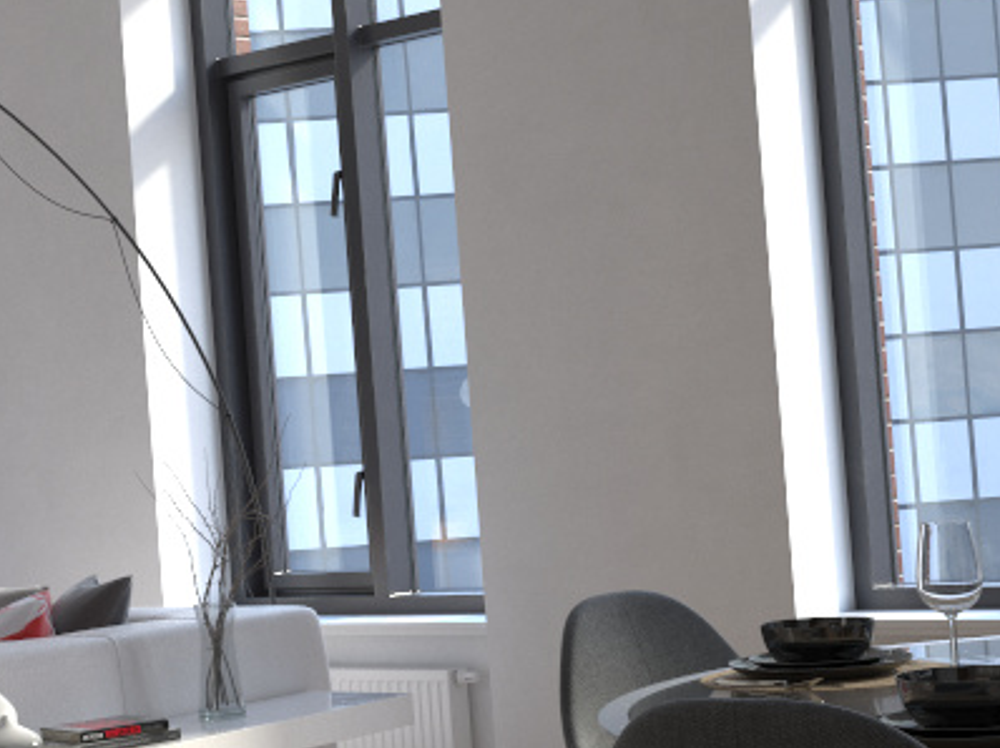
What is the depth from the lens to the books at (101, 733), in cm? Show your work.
Edge pixels: (42, 743), (171, 724)
Actual span parallel to the image plane ≈ 30.1 cm
Span in the image = √((171 − 42)² + (743 − 724)²) = 130 px
Focal length ≈ 2230 px
Depth = focal length × actual span / span in the image = 2230 × 30.1 / 130 = 516.3 cm
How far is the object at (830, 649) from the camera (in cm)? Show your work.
Edge pixels: (729, 664), (909, 654)
Actual span parallel to the image plane ≈ 25.7 cm
Span in the image = √((909 − 729)² + (664 − 654)²) = 180 px
Depth = focal length × actual span / span in the image = 2230 × 25.7 / 180 = 318.4 cm
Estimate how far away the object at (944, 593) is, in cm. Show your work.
Edge pixels: (954, 520), (954, 665)
Actual span parallel to the image plane ≈ 19.0 cm
Span in the image = 665 − 520 = 145 px
Depth = focal length × actual span / span in the image = 2230 × 19.0 / 145 = 292.2 cm
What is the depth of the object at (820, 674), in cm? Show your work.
Edge pixels: (706, 674), (898, 669)
Actual span parallel to the image plane ≈ 27.2 cm
Span in the image = √((898 − 706)² + (674 − 669)²) = 192 px
Depth = focal length × actual span / span in the image = 2230 × 27.2 / 192 = 315.9 cm
